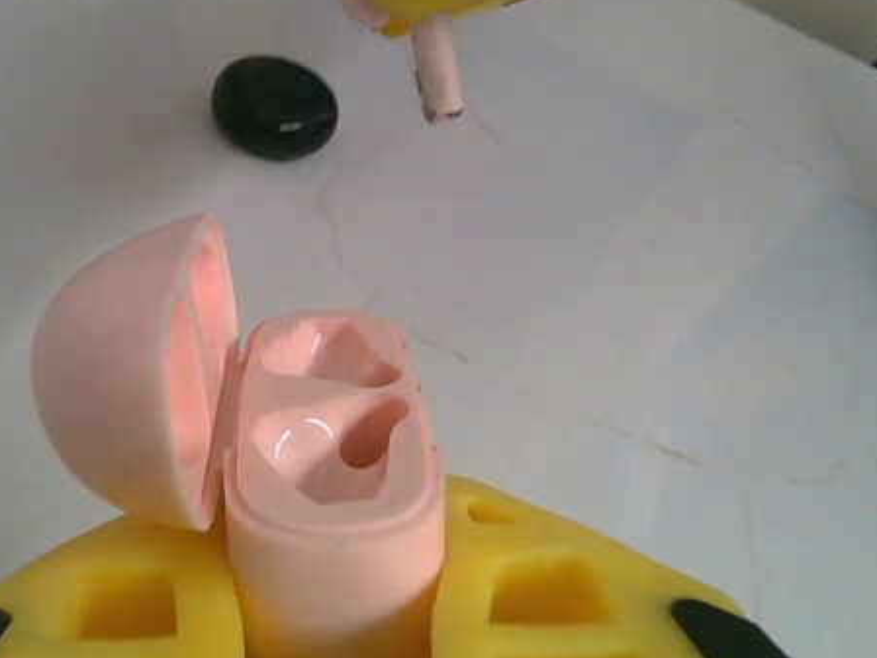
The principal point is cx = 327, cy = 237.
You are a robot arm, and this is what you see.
From the gripper camera's point of view, where exactly is the black puck? Please answer with x, y, z in mm using the axes x forward, y right, z up. (284, -20, 48)
